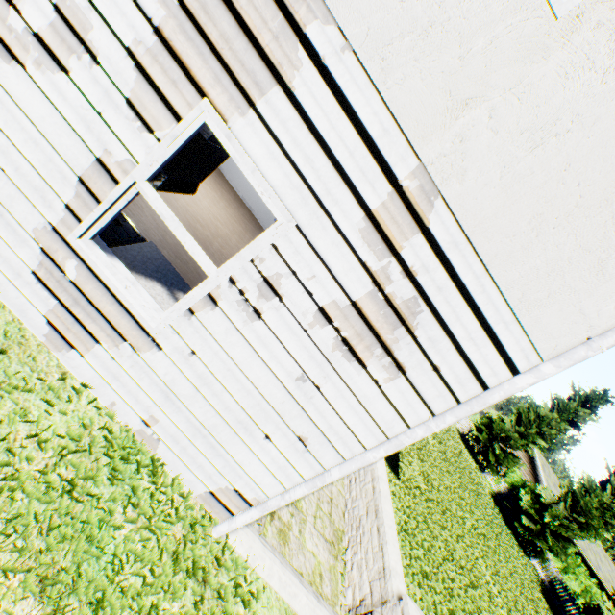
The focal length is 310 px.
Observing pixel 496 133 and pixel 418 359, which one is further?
pixel 418 359

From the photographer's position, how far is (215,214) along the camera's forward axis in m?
8.59

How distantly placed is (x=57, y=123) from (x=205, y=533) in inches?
151

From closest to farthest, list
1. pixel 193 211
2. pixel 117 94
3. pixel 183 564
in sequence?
1. pixel 117 94
2. pixel 183 564
3. pixel 193 211

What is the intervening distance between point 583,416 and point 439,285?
107 feet

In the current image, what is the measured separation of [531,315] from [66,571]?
12.4 feet

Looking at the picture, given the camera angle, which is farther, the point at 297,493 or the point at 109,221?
the point at 297,493

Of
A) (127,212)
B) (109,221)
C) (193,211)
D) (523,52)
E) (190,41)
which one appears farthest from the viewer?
(193,211)

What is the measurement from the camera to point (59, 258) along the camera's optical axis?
259 centimetres

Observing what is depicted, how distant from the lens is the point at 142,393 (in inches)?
114

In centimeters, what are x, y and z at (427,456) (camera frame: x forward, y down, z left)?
(1336, 649, -520)

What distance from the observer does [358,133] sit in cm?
207

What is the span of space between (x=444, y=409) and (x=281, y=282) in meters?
1.74

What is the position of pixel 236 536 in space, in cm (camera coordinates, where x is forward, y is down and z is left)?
(333, 248, 77)

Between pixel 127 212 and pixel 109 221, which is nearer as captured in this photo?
pixel 109 221

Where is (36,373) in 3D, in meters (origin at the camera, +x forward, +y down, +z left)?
(2.71, 0.58, 2.39)

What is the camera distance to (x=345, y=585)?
4383mm

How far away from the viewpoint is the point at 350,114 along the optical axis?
2.04 m

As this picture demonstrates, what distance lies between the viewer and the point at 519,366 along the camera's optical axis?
2.43m

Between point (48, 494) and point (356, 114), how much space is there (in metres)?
3.50

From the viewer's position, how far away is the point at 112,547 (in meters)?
2.43

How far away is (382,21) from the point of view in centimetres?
188

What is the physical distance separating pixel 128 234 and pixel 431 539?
10304mm
